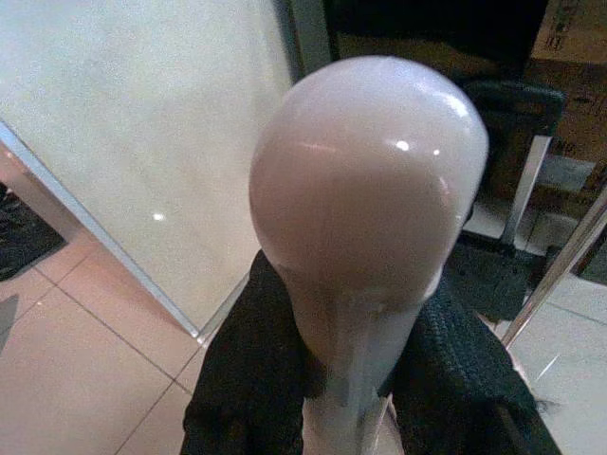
If I'm looking through this camera, how far away is the surface at 71,157? Answer in a sentence.
=> Relative to the camera, the surface at 71,157 sits at a depth of 55.6 centimeters.
quick q: the surface at 46,138 under 120 centimeters from the cam?
=> Yep.
Which lies at the greater depth: the surface at 36,301 or the surface at 243,73? Answer in a sentence.
=> Measured from the camera, the farther of the surface at 36,301 and the surface at 243,73 is the surface at 36,301.
What distance is the surface at 192,283 from the camera at? Answer in a sentence.
=> The z-distance from the camera to the surface at 192,283 is 83.9 centimeters.
Going by depth from the camera, is the surface at 117,402 the nearer one relative to the surface at 482,339?
=> Nope.
How much distance lies between the surface at 243,73 and the surface at 192,283, point to point? Answer in a sentence.
=> Going straight from the surface at 243,73 to the surface at 192,283 covers 45.6 centimeters.
